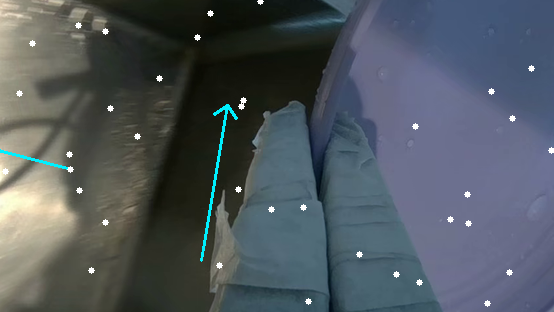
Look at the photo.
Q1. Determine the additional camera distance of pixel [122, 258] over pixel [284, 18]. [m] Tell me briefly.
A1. The range offset of pixel [122, 258] beyond pixel [284, 18] is 0.120 m.

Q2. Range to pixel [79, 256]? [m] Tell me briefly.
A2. Pixel [79, 256] has a depth from the camera of 0.385 m.

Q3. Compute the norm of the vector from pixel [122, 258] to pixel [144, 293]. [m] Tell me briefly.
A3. The distance of pixel [122, 258] from pixel [144, 293] is about 0.051 m.

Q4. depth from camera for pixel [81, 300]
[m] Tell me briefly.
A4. The photo places pixel [81, 300] at a depth of 0.390 m.

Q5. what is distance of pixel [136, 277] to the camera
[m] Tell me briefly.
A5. The depth of pixel [136, 277] is 0.391 m.

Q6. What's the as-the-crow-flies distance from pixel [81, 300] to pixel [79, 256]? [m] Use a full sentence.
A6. Measured point to point, pixel [81, 300] and pixel [79, 256] are 0.042 m apart.

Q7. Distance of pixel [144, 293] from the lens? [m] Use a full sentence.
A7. From the look of it, pixel [144, 293] is 0.372 m from the camera.

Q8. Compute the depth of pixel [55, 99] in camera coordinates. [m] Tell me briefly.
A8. The distance from the camera to pixel [55, 99] is 0.357 m.

